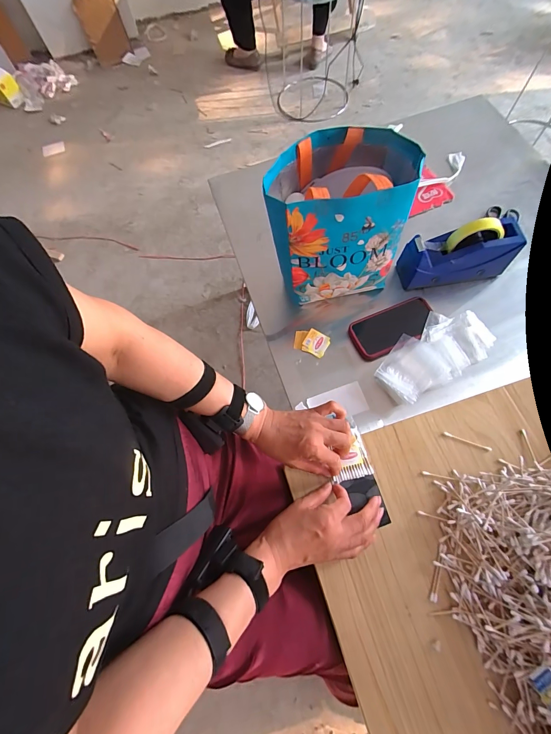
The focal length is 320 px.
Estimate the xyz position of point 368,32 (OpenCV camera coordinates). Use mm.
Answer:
(562, -2025, 1951)

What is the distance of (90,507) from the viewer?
8.38 inches

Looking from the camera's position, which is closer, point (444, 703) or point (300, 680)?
point (444, 703)

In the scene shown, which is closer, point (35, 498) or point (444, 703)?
point (35, 498)

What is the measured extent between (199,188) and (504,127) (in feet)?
3.83

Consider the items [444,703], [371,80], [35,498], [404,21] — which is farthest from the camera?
[404,21]

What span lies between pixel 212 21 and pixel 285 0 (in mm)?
461

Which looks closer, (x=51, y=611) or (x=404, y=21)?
(x=51, y=611)

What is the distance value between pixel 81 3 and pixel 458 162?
2.37 m

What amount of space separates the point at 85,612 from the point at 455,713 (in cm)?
47.8

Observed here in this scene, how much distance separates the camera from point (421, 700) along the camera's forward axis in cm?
40.8

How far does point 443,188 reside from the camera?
0.78 meters

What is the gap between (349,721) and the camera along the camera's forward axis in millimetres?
826

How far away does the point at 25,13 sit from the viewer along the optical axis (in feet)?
5.87

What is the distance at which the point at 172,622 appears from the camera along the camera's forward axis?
1.073 ft

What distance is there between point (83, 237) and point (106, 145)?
23.70 inches

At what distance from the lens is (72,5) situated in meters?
1.79

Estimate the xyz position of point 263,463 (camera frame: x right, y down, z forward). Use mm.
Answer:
(-19, 155, 516)

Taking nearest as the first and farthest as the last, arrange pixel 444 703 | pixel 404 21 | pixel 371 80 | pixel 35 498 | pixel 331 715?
pixel 35 498, pixel 444 703, pixel 331 715, pixel 371 80, pixel 404 21

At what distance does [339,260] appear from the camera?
0.57 m

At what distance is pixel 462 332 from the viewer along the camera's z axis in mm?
636

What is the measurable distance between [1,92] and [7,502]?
2668 mm

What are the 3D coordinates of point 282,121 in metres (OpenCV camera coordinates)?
(0.036, -1.259, 1.653)
